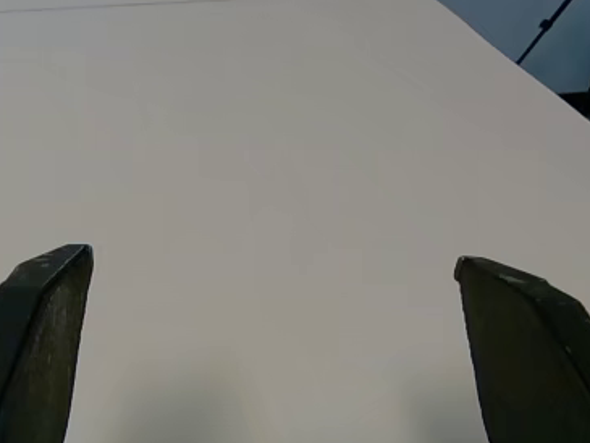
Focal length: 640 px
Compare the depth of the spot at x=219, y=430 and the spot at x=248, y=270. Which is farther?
the spot at x=248, y=270
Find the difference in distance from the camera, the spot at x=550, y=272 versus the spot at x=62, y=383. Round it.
0.15 metres
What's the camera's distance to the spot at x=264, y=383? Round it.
0.19 metres
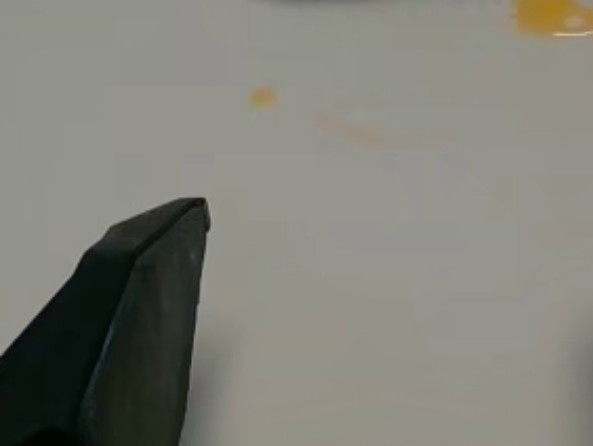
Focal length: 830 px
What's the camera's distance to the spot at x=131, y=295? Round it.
0.10 metres
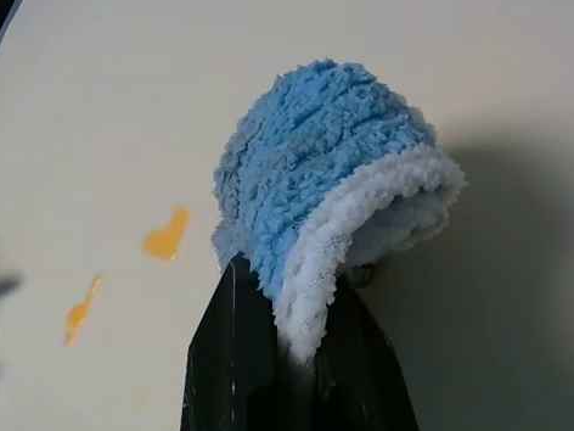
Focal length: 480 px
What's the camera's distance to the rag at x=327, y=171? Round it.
0.11 metres
